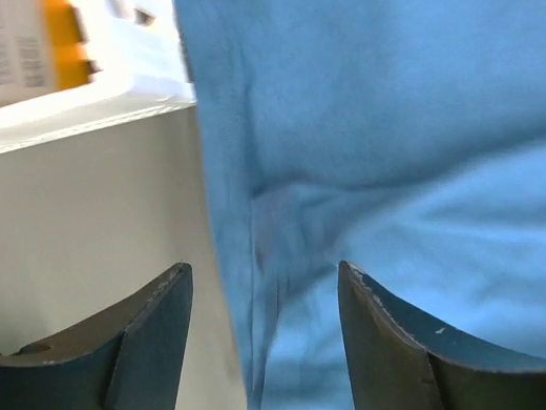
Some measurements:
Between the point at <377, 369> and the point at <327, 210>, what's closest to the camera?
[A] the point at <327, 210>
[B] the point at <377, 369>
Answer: [B] the point at <377, 369>
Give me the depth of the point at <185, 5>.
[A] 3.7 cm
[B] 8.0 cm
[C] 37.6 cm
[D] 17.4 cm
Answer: [D] 17.4 cm
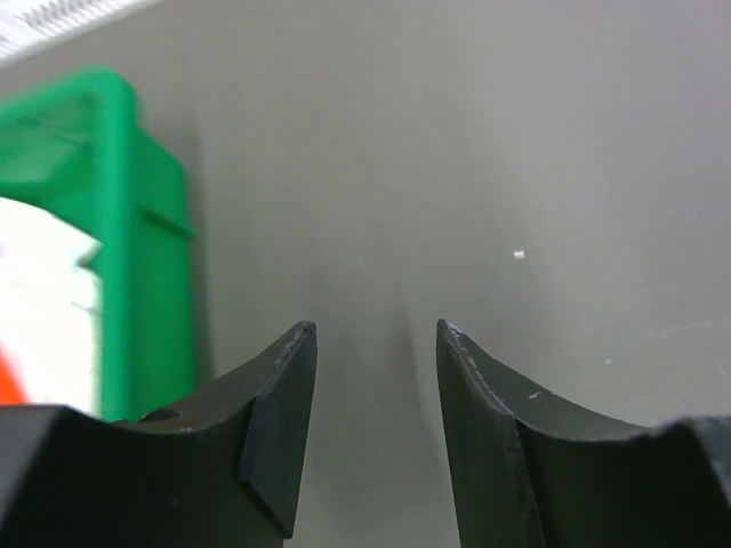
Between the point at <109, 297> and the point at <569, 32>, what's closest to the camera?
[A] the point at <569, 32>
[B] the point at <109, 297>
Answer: [B] the point at <109, 297>
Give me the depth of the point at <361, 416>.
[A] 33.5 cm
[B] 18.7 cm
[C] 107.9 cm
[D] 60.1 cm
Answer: [B] 18.7 cm
